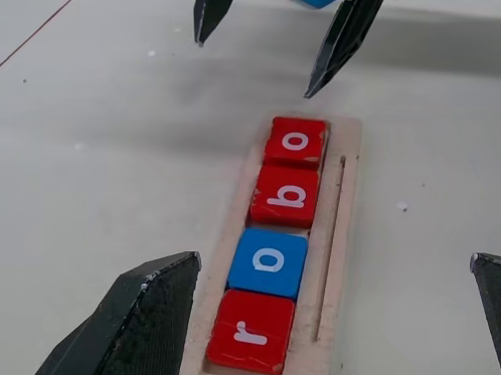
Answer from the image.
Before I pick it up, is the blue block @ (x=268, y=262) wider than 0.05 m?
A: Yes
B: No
B
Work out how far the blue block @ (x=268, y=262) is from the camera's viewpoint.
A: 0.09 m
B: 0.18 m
B
